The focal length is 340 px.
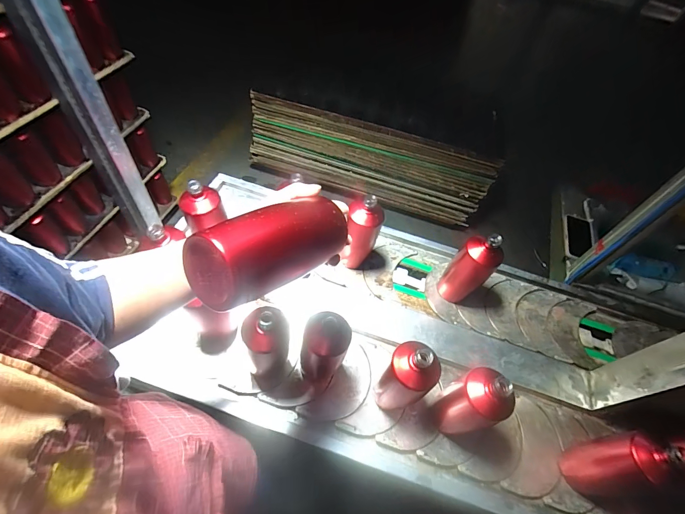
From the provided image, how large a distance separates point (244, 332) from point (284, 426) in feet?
0.714

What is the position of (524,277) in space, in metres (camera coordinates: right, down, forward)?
(0.465, 0.052, 0.858)

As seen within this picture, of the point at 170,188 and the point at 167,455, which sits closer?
the point at 167,455

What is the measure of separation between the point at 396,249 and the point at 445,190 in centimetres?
89.2

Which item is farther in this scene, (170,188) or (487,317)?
(170,188)

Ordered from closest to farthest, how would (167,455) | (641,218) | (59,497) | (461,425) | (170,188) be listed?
(59,497), (167,455), (461,425), (641,218), (170,188)

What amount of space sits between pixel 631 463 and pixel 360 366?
44.8cm

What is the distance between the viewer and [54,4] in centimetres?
41.1

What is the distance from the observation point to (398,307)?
30.45 inches

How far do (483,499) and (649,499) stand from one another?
0.256 m

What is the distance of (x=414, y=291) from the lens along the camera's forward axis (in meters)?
0.819

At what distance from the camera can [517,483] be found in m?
0.595

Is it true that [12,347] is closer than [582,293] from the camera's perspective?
Yes

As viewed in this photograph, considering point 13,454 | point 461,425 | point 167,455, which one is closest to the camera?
point 13,454

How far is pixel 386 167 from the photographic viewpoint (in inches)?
63.49

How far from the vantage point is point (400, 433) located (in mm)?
617

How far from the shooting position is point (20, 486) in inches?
6.31

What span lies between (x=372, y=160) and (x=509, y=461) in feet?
4.256

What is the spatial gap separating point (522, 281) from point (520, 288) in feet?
0.068

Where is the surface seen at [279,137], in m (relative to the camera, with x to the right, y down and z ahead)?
(-0.302, -0.571, 1.610)

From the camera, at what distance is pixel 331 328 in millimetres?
528

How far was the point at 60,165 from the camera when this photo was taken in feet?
3.345

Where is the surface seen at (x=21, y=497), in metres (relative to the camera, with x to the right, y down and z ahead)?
(-0.154, 0.115, 0.161)
